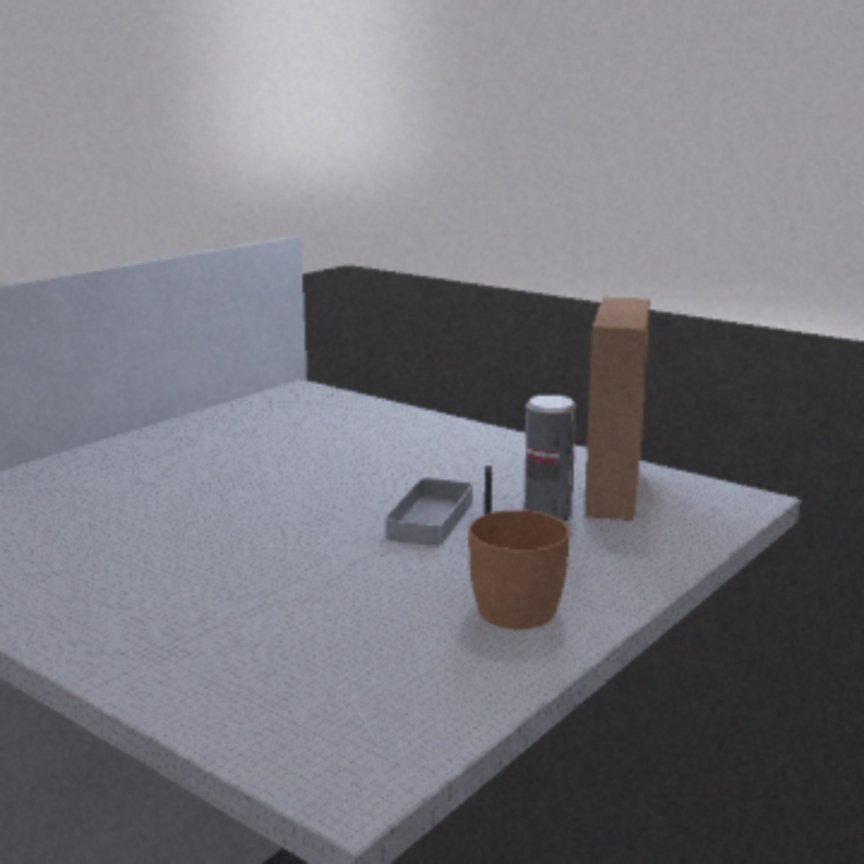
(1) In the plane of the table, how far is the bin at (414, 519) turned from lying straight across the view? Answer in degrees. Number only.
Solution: 72
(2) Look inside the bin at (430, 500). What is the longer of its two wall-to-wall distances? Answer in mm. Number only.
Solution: 126
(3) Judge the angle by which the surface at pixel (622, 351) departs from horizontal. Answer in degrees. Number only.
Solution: 90
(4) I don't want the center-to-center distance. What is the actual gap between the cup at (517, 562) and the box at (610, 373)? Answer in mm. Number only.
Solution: 189
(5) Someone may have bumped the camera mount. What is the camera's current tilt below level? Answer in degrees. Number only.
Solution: 19
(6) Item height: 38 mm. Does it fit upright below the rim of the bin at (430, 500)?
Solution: No
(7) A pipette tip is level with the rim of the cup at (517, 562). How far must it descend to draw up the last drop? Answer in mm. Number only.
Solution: 77
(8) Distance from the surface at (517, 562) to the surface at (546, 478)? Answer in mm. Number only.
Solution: 238
